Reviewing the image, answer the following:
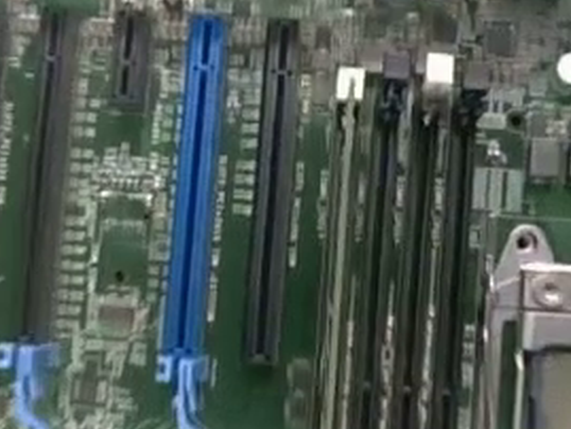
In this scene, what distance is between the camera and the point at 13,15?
0.234 metres

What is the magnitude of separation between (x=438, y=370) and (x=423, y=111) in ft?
0.221

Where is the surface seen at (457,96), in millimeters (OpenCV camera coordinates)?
(44, -30, 217)

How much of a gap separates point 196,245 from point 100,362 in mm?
41

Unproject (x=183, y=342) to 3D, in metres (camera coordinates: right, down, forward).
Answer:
(-0.026, 0.033, 0.214)

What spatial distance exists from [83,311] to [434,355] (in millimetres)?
93

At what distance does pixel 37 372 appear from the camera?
211 mm

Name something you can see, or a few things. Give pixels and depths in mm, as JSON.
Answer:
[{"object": "motherboard", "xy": [236, 281], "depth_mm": 222}]

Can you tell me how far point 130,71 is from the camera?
22.2 cm

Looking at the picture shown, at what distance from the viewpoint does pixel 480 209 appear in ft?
0.726

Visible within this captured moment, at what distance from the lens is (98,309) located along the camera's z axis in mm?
222

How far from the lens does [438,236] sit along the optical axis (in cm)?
22.0

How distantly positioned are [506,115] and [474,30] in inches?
0.97

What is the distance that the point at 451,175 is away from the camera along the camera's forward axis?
0.726 ft

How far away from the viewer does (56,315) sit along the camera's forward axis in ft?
0.729
